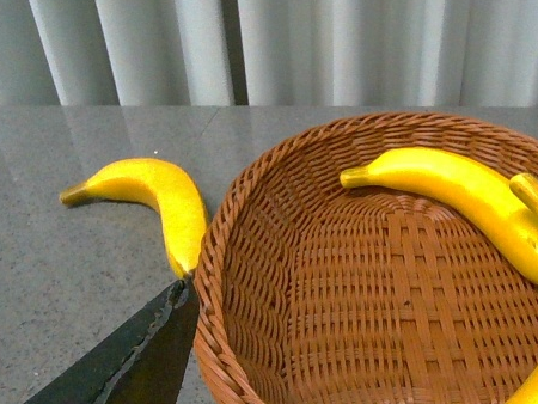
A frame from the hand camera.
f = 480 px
Question: Is it false that the basket at (368, 330) sits left of the photo's centre?
Answer: yes

Question: With pixel x increasing to the right, is the image centre's x minus the banana at (159, 184)'s x-coordinate negative or positive?
Answer: positive

